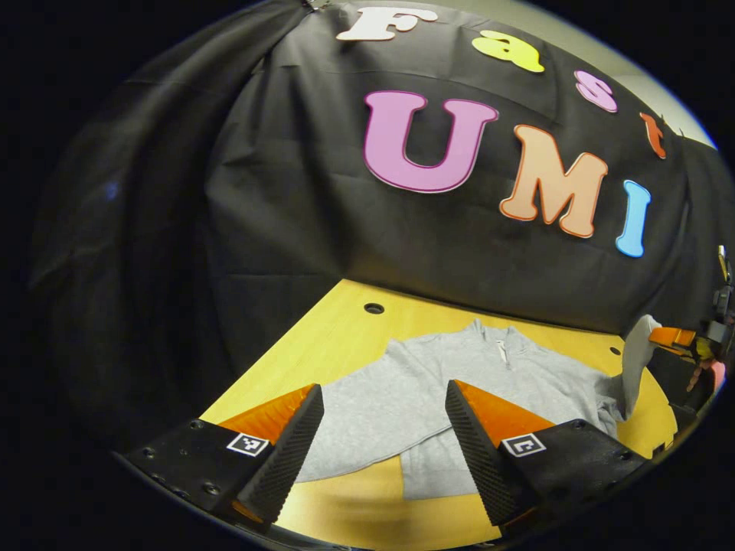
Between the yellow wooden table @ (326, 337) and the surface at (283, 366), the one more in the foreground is the surface at (283, 366).
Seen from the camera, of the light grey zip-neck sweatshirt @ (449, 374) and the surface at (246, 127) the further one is the surface at (246, 127).
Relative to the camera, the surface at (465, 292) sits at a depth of 625 mm.
